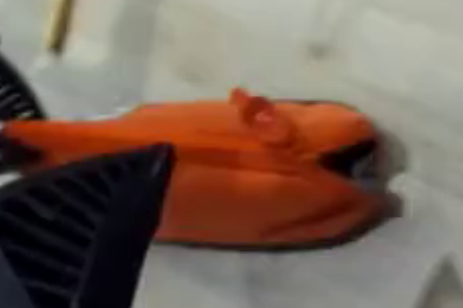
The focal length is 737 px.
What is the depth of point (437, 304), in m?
0.409
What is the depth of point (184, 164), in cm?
38.9
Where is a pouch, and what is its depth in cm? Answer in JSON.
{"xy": [214, 176], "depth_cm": 38.6}
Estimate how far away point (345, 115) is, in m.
0.398
